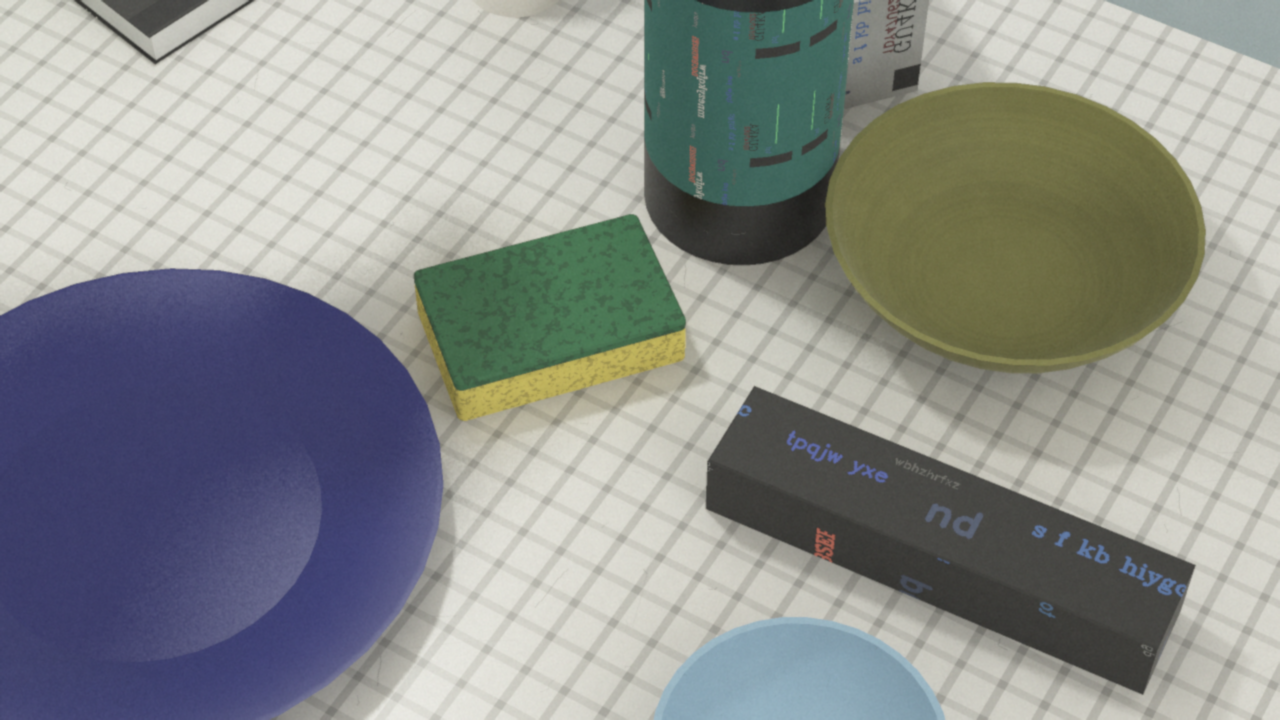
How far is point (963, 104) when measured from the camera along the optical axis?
108.6 centimetres

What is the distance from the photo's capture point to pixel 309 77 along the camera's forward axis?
3.772 ft

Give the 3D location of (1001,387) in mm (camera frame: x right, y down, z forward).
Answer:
(156, 12, 1033)

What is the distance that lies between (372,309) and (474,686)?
0.199 m

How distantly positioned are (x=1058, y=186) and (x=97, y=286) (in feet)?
1.415

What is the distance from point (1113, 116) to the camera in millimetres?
1073

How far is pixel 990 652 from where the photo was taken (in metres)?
0.951

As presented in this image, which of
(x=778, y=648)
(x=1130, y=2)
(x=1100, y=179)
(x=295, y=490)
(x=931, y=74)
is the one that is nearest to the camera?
(x=778, y=648)

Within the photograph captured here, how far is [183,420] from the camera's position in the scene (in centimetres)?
101.7

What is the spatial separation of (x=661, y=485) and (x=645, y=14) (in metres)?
0.198

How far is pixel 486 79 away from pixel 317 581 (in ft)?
0.970

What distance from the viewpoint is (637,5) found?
118.0 cm

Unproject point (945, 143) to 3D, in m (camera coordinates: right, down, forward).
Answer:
(0.139, -0.098, 1.090)

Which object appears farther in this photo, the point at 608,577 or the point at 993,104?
the point at 993,104

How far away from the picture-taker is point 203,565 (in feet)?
3.188

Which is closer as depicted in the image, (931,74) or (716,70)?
(716,70)

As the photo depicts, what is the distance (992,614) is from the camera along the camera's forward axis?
0.948m
